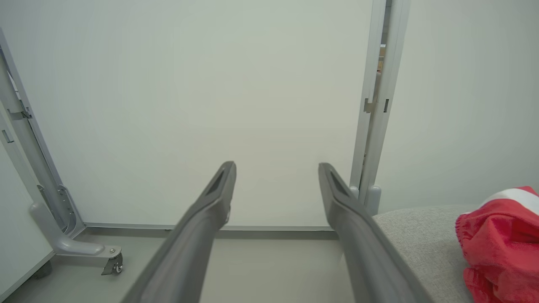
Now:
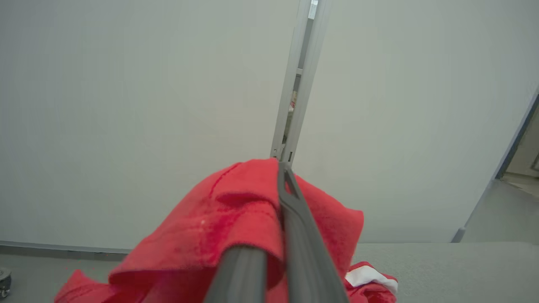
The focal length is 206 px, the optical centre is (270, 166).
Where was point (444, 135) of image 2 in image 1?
out of view
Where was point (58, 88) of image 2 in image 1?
[118, 59]
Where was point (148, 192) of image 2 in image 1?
[217, 161]
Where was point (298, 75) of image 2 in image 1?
out of view
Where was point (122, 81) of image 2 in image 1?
[177, 37]
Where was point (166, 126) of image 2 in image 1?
[227, 83]
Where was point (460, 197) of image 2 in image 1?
out of view
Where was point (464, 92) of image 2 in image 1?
out of view
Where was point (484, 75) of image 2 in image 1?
out of view
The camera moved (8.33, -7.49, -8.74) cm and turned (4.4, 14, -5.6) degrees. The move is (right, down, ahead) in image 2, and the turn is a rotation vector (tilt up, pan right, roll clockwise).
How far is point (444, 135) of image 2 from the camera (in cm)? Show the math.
Same point in image 1: out of view, so can't triangulate
Depth: about 70.7 cm
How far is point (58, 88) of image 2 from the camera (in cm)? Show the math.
Same point in image 1: (118, 59)
Lens distortion: too large to triangulate
Depth: about 51.0 cm
